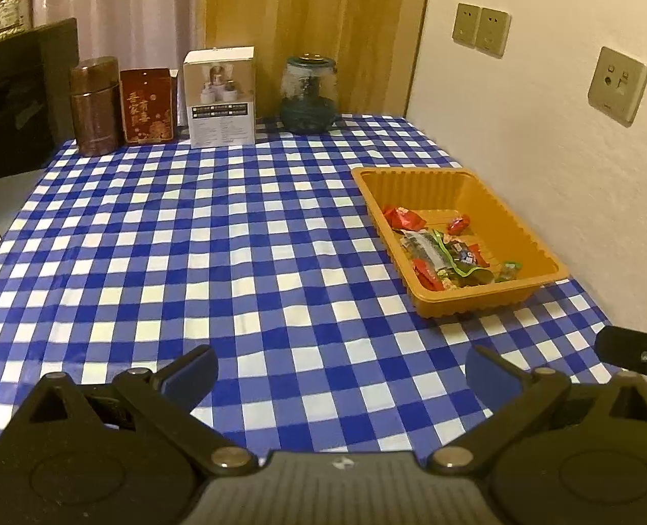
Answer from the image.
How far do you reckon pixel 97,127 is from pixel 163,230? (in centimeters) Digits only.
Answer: 34.2
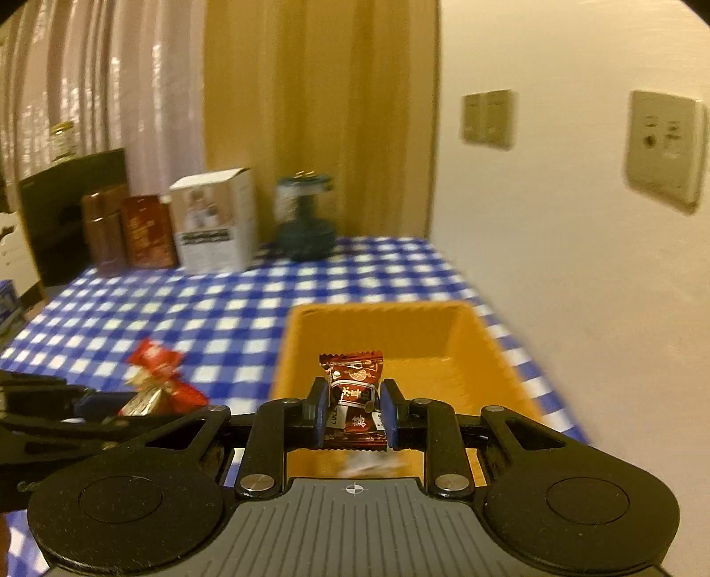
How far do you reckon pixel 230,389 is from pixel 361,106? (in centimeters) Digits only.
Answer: 59.8
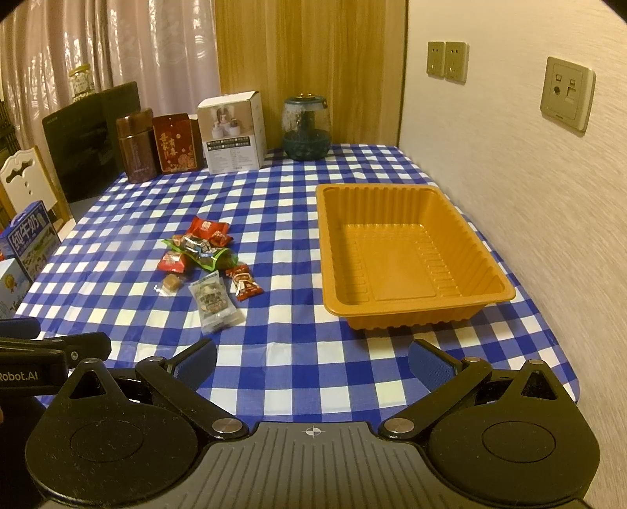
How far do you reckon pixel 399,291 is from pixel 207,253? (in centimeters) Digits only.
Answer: 26.5
